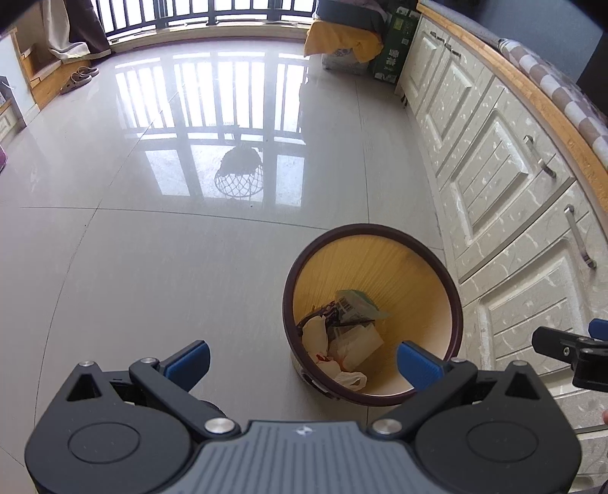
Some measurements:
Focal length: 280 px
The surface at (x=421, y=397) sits 7.2 cm from the camera.
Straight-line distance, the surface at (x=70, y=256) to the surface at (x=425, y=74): 132.8 cm.
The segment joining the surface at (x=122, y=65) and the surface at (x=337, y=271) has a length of 199.2 cm.
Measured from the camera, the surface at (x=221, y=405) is 50.5 cm away.
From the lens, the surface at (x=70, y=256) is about 59.7 cm away.
